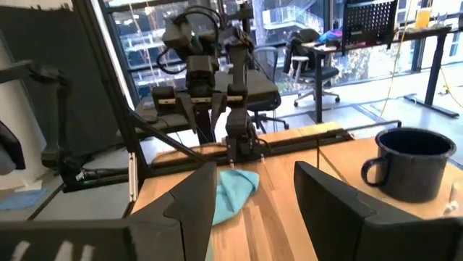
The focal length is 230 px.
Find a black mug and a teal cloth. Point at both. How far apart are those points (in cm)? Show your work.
Black mug: at (415, 159), depth ≈ 33.4 cm
Teal cloth: at (239, 181), depth ≈ 68.6 cm
Difference across the image ≈ 27.2 cm
Depth difference = 68.6 − 33.4 = 35.2 cm
Straight-line distance = √(difference across the image² + depth difference²) = √(27.2² + 35.2²) = 44.5 cm
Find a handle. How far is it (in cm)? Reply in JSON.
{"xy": [380, 160], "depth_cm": 37.0}
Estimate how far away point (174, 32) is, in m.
0.458
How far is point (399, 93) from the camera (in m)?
3.471
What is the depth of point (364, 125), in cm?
259.6
